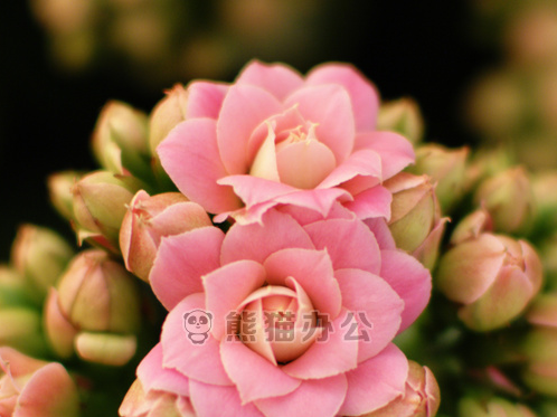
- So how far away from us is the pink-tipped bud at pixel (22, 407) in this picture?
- It's roughly 6.3 centimeters from the lens.
